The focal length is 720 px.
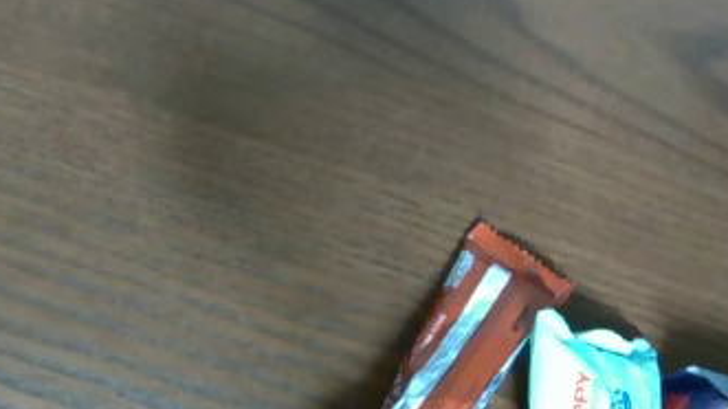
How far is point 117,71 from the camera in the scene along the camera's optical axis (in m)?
0.30

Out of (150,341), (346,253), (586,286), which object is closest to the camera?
(150,341)

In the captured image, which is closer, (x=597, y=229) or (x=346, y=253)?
(x=346, y=253)

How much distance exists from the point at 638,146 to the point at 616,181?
0.87 inches

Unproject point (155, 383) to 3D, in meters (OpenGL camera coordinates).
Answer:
(-0.084, -0.072, -0.280)

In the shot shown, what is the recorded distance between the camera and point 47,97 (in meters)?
0.29

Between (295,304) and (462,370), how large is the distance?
0.243 feet

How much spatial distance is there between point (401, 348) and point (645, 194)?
142 mm

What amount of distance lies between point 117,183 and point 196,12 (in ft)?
0.27

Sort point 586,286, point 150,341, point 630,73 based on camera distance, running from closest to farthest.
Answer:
point 150,341 → point 586,286 → point 630,73

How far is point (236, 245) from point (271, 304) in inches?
1.14

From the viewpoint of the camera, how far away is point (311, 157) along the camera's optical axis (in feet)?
1.03

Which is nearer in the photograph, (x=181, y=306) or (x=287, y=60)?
(x=181, y=306)

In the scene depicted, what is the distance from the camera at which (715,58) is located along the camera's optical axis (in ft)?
1.23

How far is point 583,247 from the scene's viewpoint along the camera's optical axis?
336 mm

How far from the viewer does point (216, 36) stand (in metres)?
0.31

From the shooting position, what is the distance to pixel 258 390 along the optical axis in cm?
28.9

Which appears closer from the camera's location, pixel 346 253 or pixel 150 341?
pixel 150 341

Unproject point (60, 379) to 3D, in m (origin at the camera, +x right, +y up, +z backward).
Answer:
(-0.120, -0.069, -0.272)

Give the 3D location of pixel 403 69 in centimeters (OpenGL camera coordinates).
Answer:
(1.7, 6.1, -33.2)

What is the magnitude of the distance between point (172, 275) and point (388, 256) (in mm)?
92

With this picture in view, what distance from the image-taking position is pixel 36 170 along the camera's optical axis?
0.936 feet

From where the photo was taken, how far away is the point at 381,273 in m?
0.31
